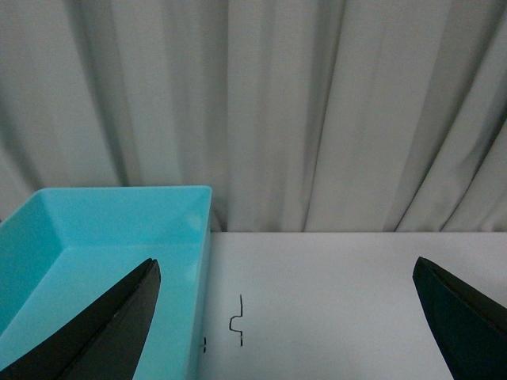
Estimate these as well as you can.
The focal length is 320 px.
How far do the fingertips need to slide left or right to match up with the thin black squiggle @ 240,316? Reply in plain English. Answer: To be in line with the thin black squiggle @ 240,316, the fingertips should slide 2.4cm to the left.
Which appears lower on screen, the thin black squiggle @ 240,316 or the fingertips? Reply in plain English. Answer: In the picture, the thin black squiggle @ 240,316 appears lower than the fingertips.
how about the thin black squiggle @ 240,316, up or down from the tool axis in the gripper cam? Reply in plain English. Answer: To aim directly at the thin black squiggle @ 240,316, the end effector must shift, in its own camera frame, down.
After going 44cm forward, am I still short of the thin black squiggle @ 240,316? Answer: Nope.
